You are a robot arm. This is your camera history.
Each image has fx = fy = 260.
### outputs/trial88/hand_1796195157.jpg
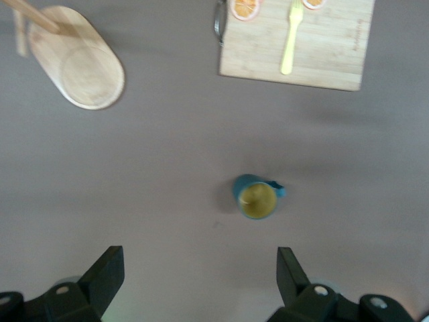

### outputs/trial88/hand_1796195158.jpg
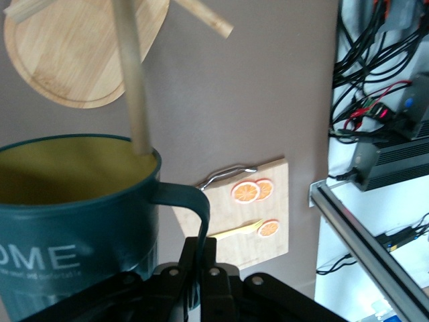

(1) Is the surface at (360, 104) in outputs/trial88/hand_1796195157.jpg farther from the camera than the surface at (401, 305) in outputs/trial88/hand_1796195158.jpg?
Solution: Yes.
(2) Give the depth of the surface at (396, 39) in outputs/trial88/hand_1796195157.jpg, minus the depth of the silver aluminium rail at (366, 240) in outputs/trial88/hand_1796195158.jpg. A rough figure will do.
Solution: 0.14 m.
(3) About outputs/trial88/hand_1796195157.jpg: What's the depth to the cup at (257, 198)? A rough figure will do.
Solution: Around 0.59 m.
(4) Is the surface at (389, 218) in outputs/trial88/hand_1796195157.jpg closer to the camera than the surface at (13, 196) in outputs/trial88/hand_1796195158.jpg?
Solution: No.
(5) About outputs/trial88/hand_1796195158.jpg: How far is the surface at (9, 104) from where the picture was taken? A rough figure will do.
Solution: Around 0.33 m.
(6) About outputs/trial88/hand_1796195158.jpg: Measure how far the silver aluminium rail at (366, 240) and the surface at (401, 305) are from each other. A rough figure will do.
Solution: Around 0.11 m.
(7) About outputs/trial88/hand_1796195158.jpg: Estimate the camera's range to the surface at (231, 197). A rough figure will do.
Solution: Around 0.52 m.
